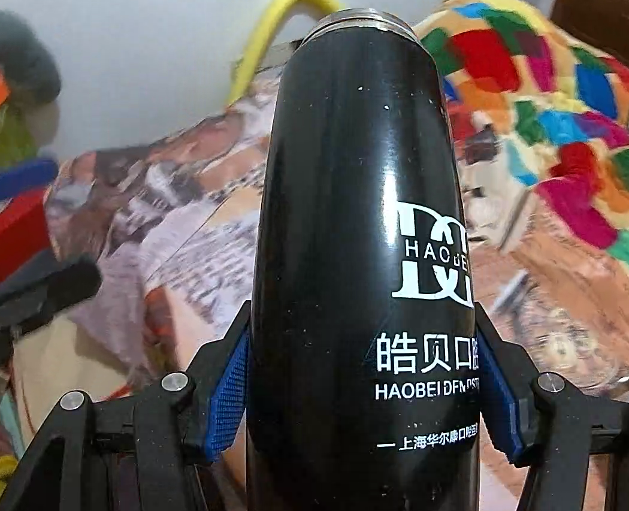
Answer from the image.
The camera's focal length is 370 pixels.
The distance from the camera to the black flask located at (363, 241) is 9.2 centimeters.
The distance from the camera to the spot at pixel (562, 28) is 183.9 centimeters.
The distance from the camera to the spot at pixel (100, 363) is 58.4 centimeters.
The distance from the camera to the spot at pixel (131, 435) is 7.1 centimeters.
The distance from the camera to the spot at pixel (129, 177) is 54.3 centimeters.
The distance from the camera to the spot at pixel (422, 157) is 10.4 centimeters.
